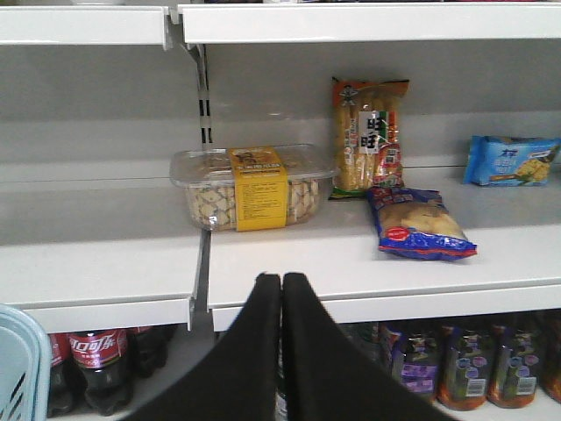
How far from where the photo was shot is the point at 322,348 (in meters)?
0.079

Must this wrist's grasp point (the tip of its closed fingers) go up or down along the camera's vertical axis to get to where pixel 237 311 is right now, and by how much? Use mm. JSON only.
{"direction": "down", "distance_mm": 91}

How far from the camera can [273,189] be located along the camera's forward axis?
1.934ft

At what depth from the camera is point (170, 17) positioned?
37.9cm

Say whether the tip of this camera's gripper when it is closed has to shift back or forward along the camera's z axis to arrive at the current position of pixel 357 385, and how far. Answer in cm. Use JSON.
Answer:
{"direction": "back", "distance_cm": 5.3}

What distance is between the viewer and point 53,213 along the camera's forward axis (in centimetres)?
69.4

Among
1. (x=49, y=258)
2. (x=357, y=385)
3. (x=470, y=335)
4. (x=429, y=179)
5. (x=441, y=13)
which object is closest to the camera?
(x=357, y=385)

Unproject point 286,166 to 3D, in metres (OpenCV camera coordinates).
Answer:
(0.008, -0.046, 0.612)

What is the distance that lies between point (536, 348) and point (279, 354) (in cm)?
71.0

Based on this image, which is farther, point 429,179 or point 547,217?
point 429,179

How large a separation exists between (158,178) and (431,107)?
51.1cm

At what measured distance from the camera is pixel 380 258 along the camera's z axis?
0.554 m

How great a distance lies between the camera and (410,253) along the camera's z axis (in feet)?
1.759

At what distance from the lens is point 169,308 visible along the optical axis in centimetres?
48.3

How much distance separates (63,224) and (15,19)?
0.368m

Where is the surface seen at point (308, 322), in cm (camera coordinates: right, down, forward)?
(0.6, 2.5, 8.9)

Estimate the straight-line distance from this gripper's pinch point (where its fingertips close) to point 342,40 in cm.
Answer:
30.3

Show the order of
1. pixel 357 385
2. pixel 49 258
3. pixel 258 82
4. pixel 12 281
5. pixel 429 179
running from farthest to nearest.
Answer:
pixel 429 179
pixel 258 82
pixel 49 258
pixel 12 281
pixel 357 385

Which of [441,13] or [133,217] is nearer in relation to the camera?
[441,13]

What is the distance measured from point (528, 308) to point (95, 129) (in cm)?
69.2

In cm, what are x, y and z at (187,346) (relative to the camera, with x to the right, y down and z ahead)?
(-17.7, 27.8, 82.3)

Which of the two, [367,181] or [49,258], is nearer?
[49,258]

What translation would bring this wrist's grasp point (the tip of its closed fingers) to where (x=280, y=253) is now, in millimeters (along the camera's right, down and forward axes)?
(-1, 42, 446)

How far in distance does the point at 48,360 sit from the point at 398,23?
1.250 feet

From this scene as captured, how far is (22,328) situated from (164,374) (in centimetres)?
47.6

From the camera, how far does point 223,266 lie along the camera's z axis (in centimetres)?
54.0

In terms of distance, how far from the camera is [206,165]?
25.02 inches
